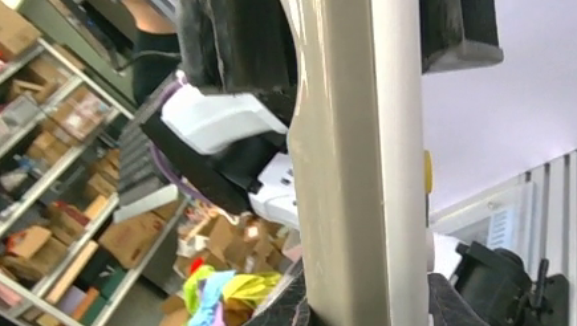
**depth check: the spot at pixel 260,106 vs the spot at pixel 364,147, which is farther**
the spot at pixel 260,106

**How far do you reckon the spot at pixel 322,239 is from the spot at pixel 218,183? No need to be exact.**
approximately 44 cm

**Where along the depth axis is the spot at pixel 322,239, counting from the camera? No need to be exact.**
approximately 10 cm

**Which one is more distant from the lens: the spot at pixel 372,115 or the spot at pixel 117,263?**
the spot at pixel 117,263

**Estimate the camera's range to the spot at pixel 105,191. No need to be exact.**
approximately 410 cm

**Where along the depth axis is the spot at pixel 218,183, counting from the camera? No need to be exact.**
approximately 53 cm

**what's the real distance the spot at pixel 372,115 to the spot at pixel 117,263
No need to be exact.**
approximately 391 cm

